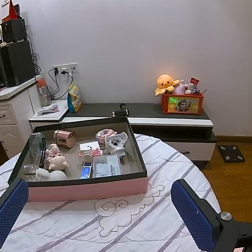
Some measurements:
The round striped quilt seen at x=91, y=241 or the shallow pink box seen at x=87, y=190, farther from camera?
shallow pink box

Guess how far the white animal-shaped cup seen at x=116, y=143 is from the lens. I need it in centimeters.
42.7

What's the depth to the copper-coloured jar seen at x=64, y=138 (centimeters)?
43.6

